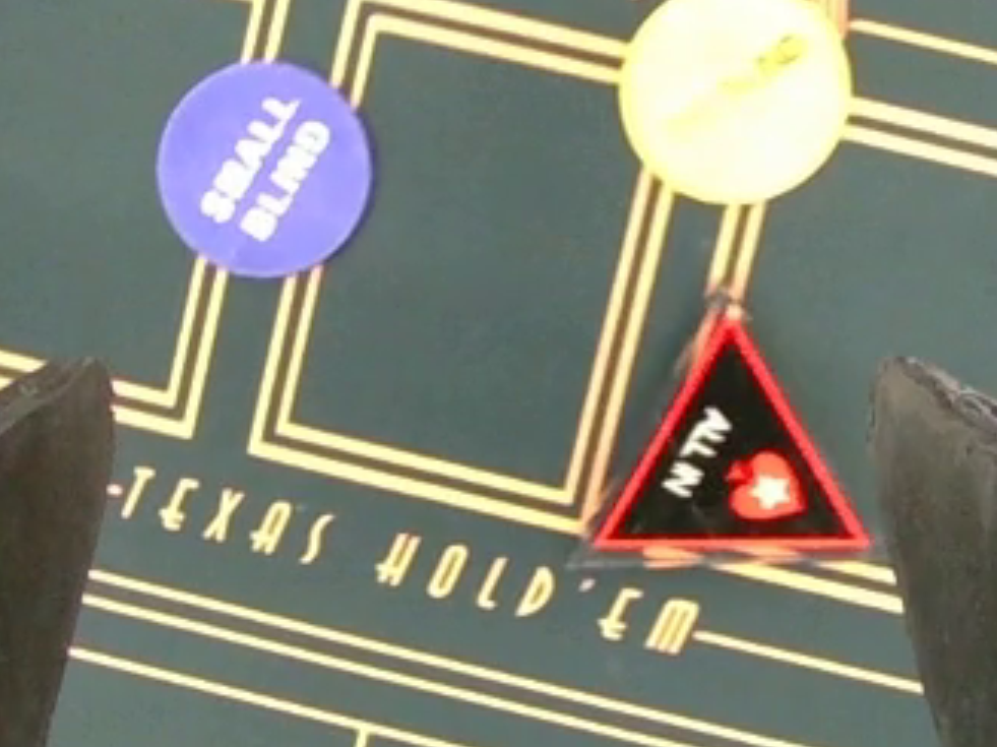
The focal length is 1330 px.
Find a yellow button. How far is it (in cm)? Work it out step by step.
Position in the image: (736, 59)
Opposite edges: (620, 89), (849, 89)
Size in the image = 849 - 620 = 229 px
Physical size ~ 4.9 cm
Depth = focal length * physical size / size in the image = 1330 * 4.9 / 229 = 28.5 cm
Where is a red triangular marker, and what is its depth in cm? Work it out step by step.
Position in the image: (727, 492)
Opposite edges: (724, 312), (730, 556)
Size in the image = sqrt((730 - 724)**2 + (556 - 312)**2) = 244 px
Physical size ~ 5.3 cm
Depth = focal length * physical size / size in the image = 1330 * 5.3 / 244 = 28.9 cm
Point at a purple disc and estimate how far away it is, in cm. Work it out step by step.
Position in the image: (260, 147)
Opposite edges: (189, 94), (339, 245)
Size in the image = sqrt((339 - 189)**2 + (245 - 94)**2) = 213 px
Physical size ~ 4.7 cm
Depth = focal length * physical size / size in the image = 1330 * 4.7 / 213 = 29.3 cm
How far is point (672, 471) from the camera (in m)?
0.29
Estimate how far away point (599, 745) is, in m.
0.30
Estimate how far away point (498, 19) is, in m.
0.29
